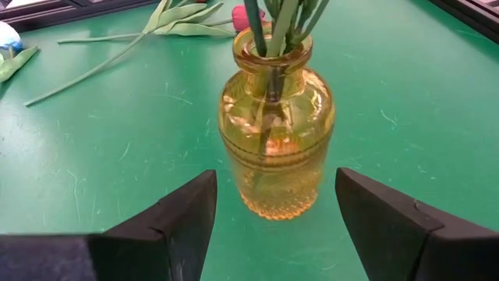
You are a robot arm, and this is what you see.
what sideways move puts the gripper in line with the pink bud at pixel (239, 16)? (Unit: centimetres) Reply in plain English. 2.4 centimeters to the left, more or less.
To point the jaws dead-on at the yellow vase at pixel (276, 131), how much should they move horizontally and vertically in the gripper frame? (Unit: centimetres) Reply in plain English. Go 0.2 centimeters to the right and 1.9 centimeters up.
Question for the scene: gripper goes 14 centimeters ahead in its facing direction — is the pink bud at pixel (239, 16) still beyond it? yep
From this vantage point, how far off is the yellow vase at pixel (276, 131)? (Unit: centimetres) Reply in plain English. 11.4 centimeters or so.
